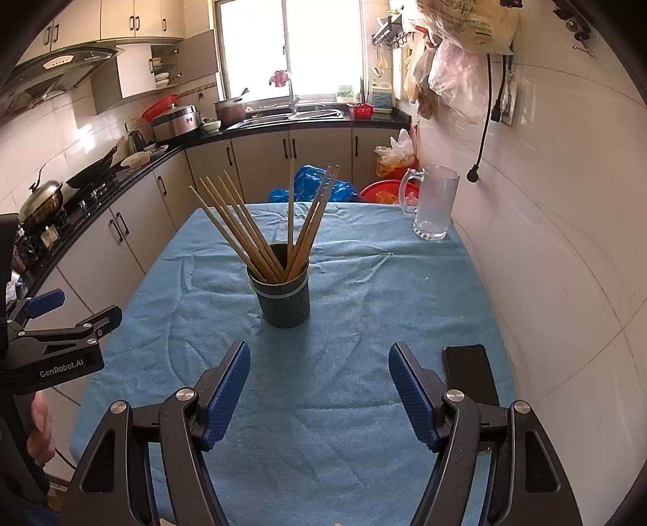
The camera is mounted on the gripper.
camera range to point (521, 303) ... 42.3 centimetres
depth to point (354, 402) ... 28.5 centimetres
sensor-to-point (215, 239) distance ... 54.4 centimetres
